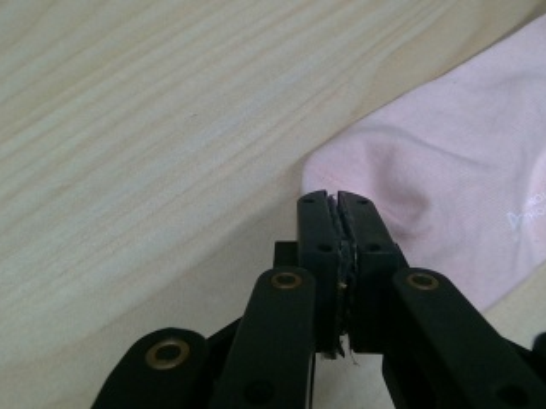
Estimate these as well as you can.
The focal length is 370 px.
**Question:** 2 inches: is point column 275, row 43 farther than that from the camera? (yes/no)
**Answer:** yes

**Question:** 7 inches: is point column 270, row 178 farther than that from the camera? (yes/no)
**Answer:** no

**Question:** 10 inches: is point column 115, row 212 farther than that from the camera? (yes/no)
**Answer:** no

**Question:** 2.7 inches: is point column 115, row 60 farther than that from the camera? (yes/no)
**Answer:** yes

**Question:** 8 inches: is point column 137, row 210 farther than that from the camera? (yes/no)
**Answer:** no

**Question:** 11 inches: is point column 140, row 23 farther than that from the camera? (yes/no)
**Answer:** no

